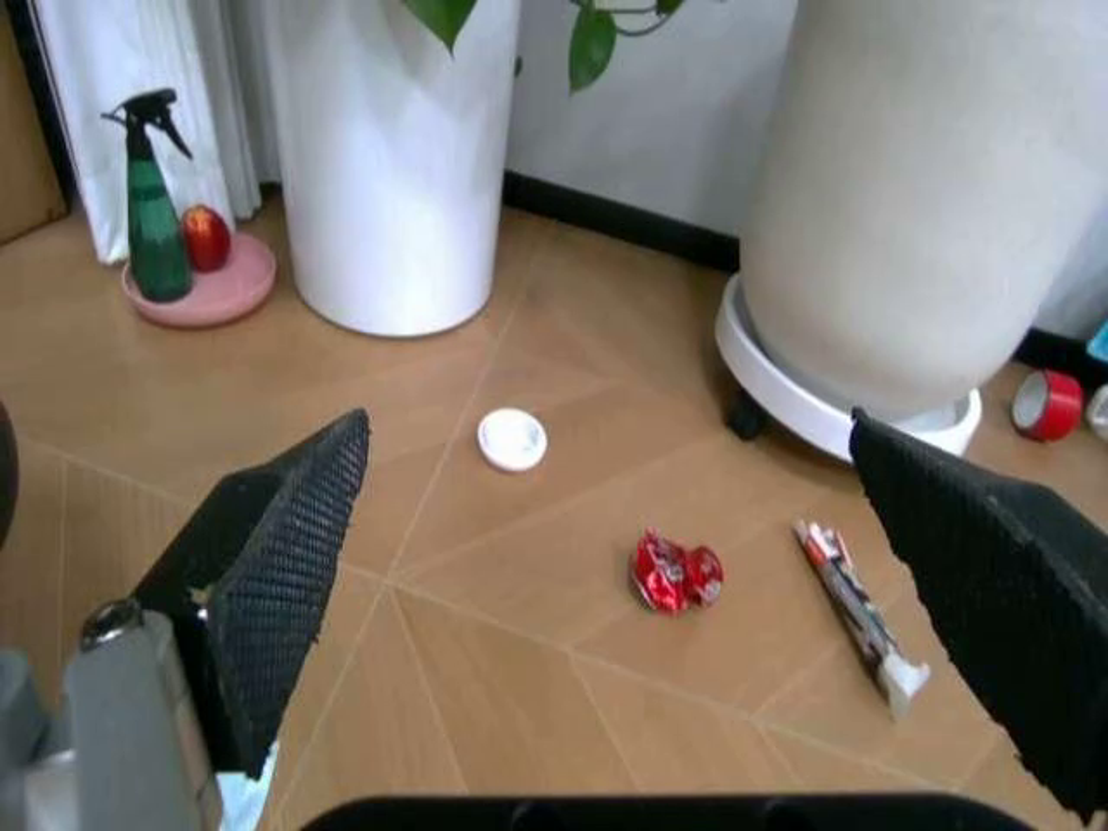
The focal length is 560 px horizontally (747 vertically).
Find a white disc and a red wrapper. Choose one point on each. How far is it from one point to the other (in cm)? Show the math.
White disc: at (509, 433), depth ≈ 76.0 cm
Red wrapper: at (676, 579), depth ≈ 60.9 cm
Difference across the image ≈ 22.5 cm
Depth difference = 76.0 - 60.9 = 15.1 cm
Straight-line distance = √(difference across the image² + depth difference²) = √(22.5² + 15.1²) = 27.1 cm
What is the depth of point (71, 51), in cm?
76.5
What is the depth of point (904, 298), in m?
0.647
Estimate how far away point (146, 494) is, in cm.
62.6
